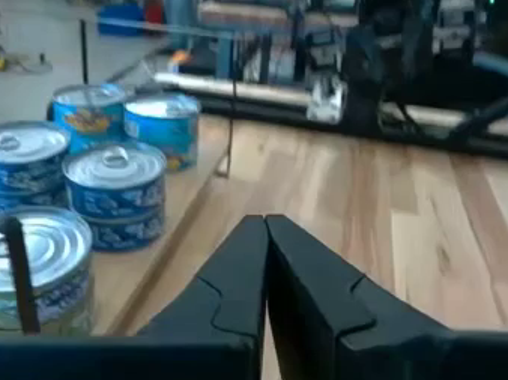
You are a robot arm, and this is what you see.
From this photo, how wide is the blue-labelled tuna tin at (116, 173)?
~75 millimetres
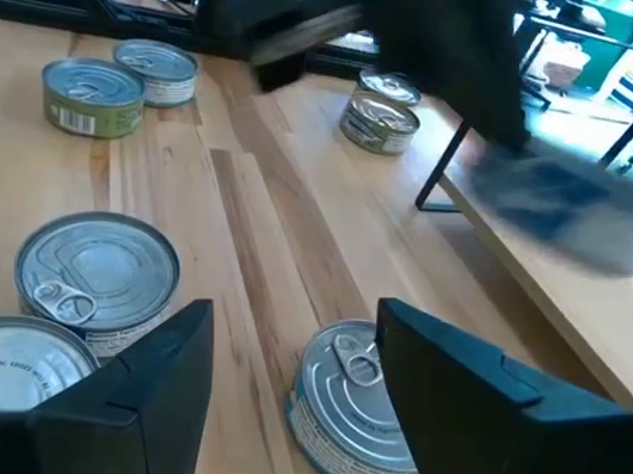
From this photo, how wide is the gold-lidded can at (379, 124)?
~80 millimetres
